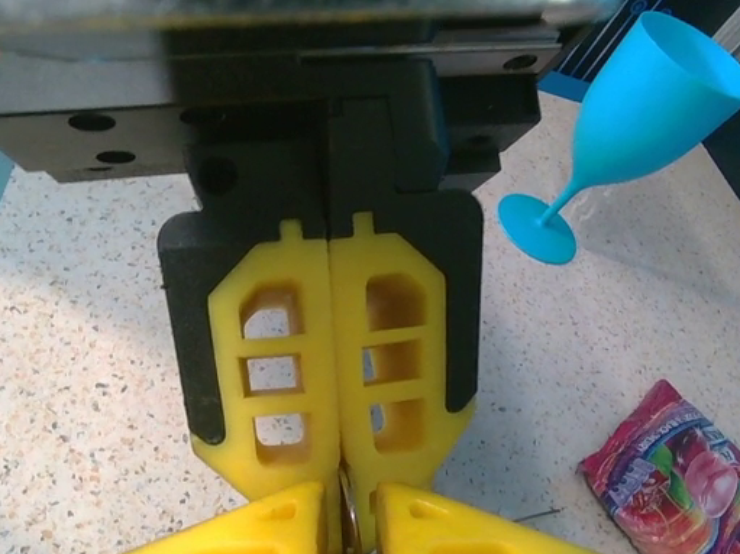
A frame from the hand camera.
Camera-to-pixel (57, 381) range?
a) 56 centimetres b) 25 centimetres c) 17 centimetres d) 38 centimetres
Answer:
b
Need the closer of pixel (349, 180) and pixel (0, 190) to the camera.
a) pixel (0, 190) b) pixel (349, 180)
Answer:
b
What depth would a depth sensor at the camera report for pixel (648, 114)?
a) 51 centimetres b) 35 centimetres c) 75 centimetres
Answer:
b
